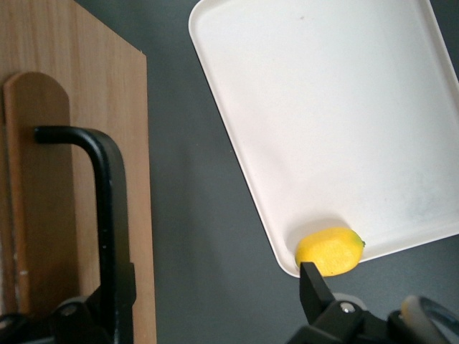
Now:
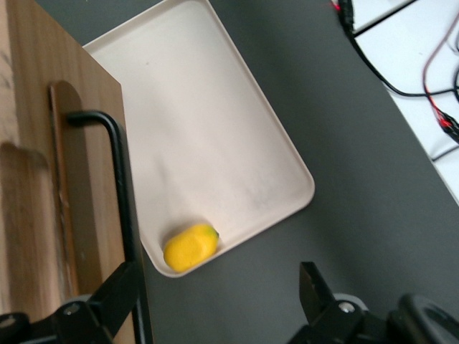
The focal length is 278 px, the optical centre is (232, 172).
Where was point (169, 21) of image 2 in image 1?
out of view
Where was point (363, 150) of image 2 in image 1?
out of view
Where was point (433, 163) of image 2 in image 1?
out of view
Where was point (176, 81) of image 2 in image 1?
[336, 45]
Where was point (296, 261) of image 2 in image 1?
[445, 288]
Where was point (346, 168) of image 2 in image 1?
out of view
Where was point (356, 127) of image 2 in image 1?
out of view
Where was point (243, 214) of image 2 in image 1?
[391, 222]
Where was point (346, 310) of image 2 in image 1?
on the gripper
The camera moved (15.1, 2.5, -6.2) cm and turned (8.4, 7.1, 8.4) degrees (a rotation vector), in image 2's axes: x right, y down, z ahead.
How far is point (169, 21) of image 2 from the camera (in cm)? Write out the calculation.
In image 1: out of view, so can't triangulate
Estimated depth ≈ 43.4 cm
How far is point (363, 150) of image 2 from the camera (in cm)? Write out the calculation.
In image 1: out of view, so can't triangulate
Estimated depth ≈ 41.8 cm
